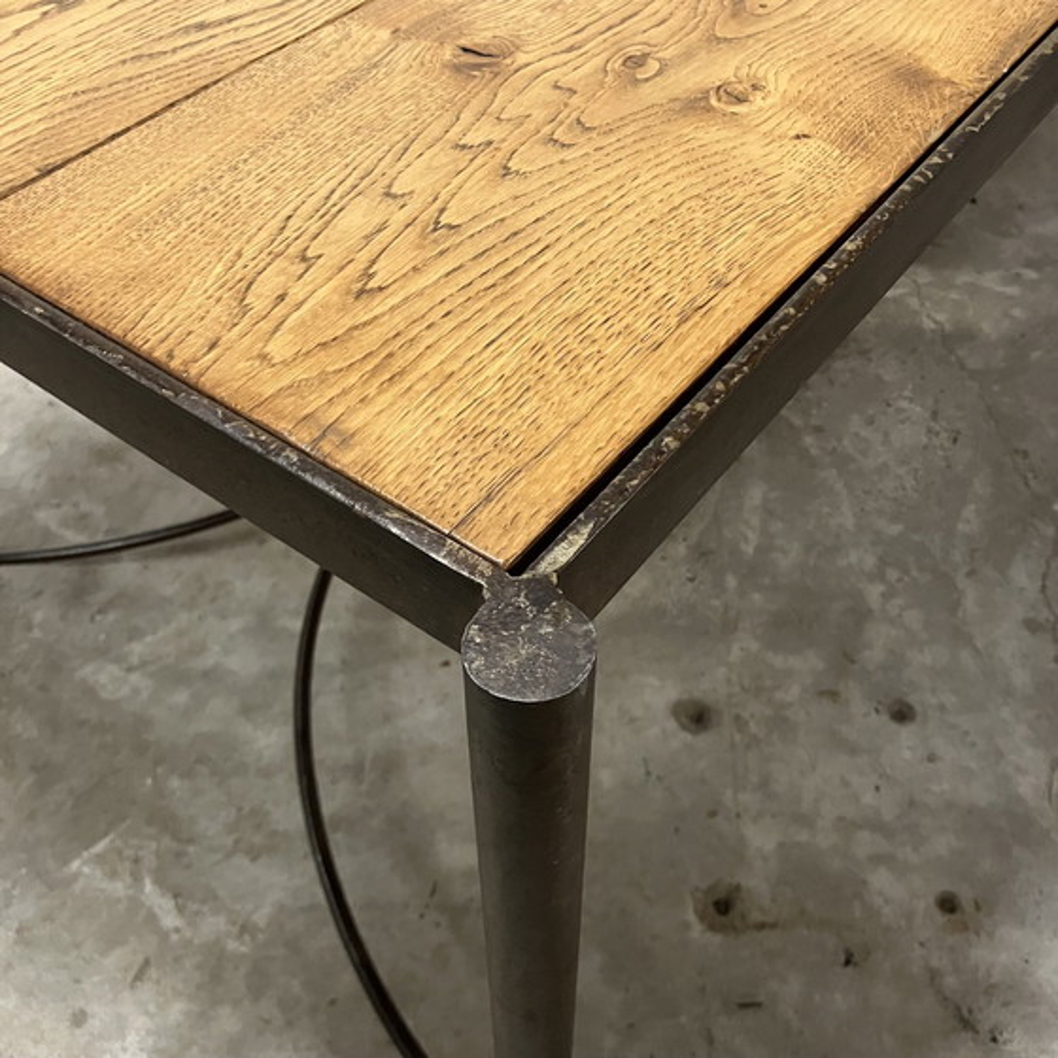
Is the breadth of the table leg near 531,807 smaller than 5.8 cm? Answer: yes
